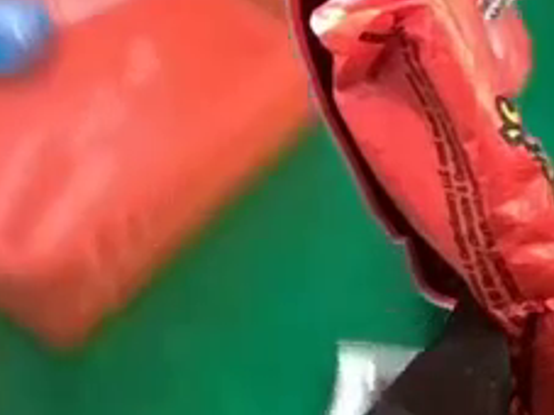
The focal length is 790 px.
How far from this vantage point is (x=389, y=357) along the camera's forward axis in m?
0.188

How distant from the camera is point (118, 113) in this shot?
0.234 metres

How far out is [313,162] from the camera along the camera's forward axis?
23.7 centimetres

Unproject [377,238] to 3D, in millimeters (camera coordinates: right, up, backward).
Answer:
(29, -9, -223)

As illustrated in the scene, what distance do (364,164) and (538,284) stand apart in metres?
0.024

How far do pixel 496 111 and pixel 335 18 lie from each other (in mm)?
20

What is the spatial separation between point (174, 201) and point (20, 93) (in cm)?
7.9

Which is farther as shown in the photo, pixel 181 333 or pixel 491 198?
pixel 181 333

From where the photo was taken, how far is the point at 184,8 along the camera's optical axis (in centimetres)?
26.4

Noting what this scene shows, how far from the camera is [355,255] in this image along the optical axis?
219 millimetres

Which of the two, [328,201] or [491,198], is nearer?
[491,198]

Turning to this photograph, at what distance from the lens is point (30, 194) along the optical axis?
0.214 metres

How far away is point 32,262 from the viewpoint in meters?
0.139

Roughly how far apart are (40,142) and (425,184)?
0.521 feet

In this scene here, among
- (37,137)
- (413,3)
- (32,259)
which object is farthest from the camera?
(37,137)

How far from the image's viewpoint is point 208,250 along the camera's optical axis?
213mm

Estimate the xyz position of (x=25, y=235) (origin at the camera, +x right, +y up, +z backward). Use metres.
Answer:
(-0.059, -0.007, -0.206)
